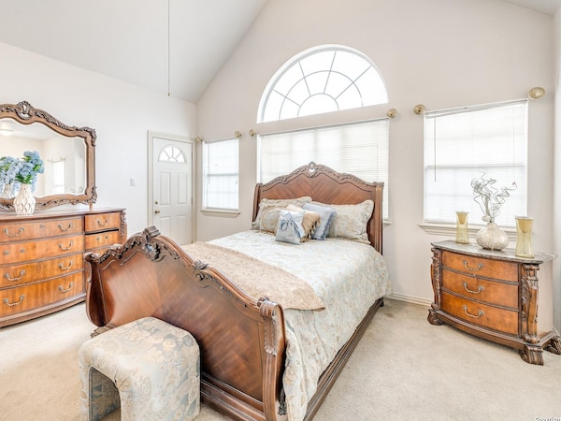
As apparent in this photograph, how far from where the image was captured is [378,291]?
279 centimetres

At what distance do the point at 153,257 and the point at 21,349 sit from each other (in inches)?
62.4

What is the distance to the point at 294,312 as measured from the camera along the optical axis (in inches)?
56.9

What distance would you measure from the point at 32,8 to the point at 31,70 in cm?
64

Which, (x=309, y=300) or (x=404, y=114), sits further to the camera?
(x=404, y=114)

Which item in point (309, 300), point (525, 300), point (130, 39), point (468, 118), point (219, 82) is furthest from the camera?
point (219, 82)

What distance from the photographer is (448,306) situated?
8.29 feet

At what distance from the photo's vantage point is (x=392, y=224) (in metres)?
3.24

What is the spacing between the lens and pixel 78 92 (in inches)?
138

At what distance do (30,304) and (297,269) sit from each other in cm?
271

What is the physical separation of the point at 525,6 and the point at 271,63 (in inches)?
114

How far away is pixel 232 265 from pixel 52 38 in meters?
3.42

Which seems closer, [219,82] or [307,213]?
[307,213]

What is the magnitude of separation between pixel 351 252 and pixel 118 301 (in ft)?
6.40

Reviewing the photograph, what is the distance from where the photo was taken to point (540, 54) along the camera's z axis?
246 cm

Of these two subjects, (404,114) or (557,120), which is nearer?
(557,120)

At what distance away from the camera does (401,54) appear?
10.2ft

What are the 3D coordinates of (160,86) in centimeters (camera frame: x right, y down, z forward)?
(-190, -196, 432)

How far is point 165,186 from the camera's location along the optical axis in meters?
4.59

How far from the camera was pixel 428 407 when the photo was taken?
1645 mm

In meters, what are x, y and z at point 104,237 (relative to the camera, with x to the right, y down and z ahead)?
(-2.15, 0.32, 3.37)

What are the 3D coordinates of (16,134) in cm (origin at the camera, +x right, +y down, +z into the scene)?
(-289, -84, 300)

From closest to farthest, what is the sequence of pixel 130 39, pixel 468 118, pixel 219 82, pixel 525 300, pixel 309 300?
pixel 309 300 < pixel 525 300 < pixel 468 118 < pixel 130 39 < pixel 219 82
